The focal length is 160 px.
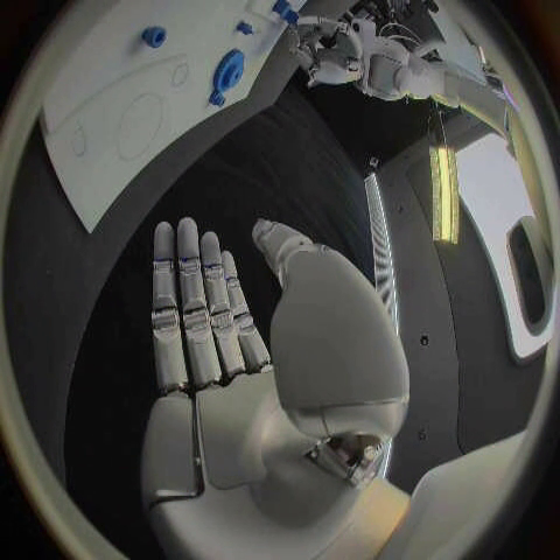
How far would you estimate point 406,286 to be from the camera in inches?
56.67

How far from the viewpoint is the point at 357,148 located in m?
2.192

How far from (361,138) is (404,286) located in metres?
2.058

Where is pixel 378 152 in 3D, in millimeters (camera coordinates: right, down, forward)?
(1788, -1796, 2098)

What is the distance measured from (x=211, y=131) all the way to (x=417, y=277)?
203.5 cm

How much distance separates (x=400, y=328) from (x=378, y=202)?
1.677m

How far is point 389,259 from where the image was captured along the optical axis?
68.60 inches

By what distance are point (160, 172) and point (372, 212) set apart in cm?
277.0

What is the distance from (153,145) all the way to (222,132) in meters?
0.254

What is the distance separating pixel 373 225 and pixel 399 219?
43.4cm

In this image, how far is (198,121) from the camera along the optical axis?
7.56 inches

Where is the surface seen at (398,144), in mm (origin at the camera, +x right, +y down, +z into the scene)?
(2075, -1854, 1836)

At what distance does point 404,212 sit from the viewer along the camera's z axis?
1684mm

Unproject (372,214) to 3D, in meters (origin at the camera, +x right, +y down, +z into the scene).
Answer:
(1.549, -0.843, 2.202)

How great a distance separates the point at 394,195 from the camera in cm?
188.4

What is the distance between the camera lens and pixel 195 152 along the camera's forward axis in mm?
262

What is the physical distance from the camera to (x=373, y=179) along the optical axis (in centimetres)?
236.0

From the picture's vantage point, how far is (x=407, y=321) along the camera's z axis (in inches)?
51.69
